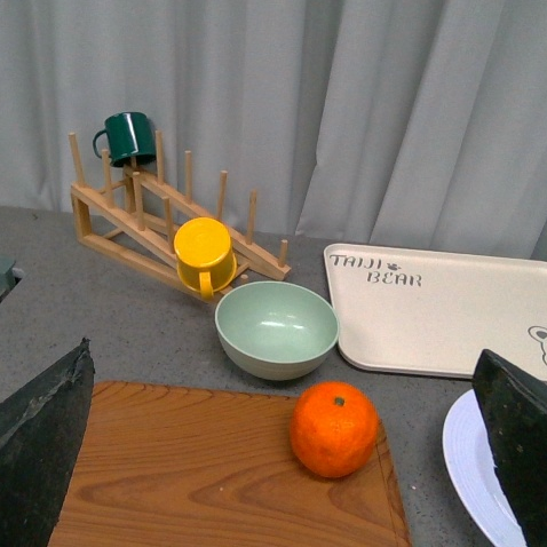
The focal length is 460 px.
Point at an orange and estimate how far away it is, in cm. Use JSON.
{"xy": [333, 429], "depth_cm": 36.0}
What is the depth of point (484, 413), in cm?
9.4
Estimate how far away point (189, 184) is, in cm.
69.8
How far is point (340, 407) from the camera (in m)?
0.369
